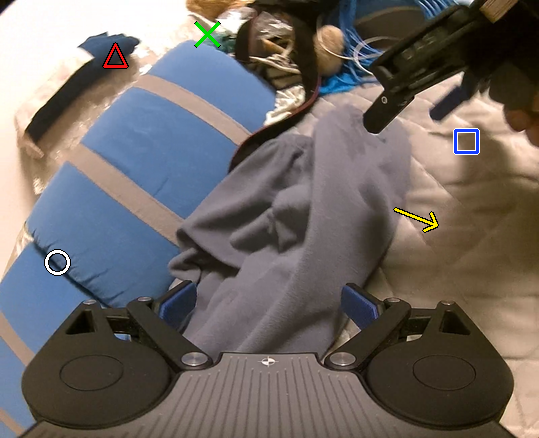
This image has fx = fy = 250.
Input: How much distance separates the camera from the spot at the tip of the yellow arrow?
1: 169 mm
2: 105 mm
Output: 1
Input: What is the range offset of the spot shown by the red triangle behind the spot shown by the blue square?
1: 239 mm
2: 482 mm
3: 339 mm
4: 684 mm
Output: 1
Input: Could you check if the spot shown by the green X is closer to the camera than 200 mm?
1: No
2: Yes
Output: 1
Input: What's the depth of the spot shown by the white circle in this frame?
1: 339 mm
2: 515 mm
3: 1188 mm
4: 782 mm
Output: 1
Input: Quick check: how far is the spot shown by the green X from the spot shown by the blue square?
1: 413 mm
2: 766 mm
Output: 2
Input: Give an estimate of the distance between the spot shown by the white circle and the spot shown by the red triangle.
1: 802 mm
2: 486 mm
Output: 2
